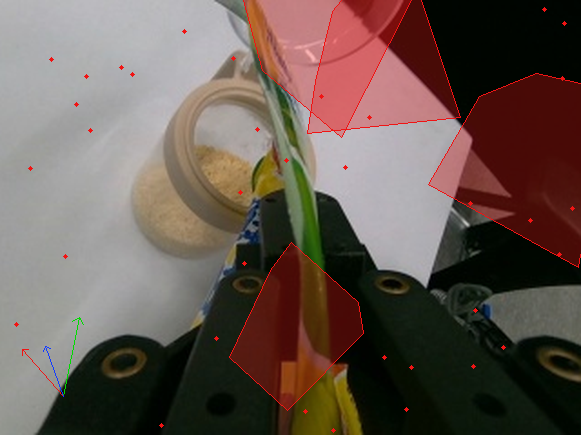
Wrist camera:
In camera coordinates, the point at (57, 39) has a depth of 24.6 cm.
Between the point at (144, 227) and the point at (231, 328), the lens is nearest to the point at (231, 328).
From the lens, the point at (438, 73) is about 101.3 cm away.
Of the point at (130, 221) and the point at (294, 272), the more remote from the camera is the point at (130, 221).
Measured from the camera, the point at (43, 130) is 22.7 cm away.
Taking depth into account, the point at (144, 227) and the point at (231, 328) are 19.1 cm apart.
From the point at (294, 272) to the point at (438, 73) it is 106.5 cm.
